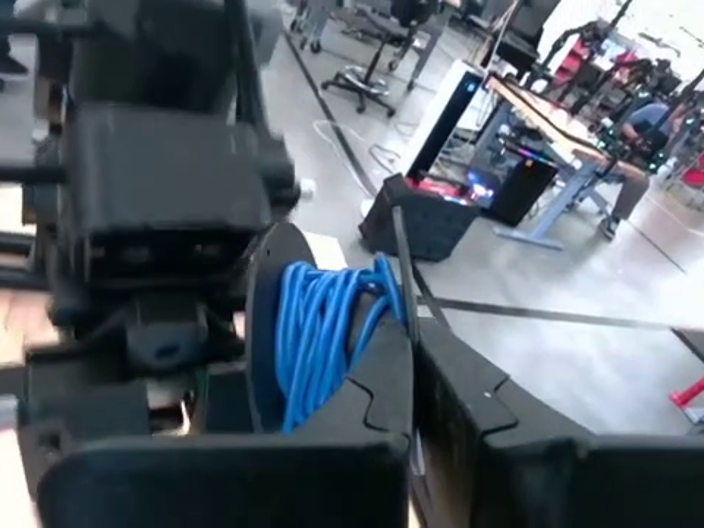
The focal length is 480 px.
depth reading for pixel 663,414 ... 8 ft
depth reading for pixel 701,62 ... 10 ft
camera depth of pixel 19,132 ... 6 ft
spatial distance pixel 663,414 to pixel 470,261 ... 4 ft
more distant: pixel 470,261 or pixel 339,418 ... Pixel 470,261
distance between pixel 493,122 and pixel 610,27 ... 3 ft
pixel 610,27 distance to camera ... 11 ft
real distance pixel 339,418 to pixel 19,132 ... 8 ft
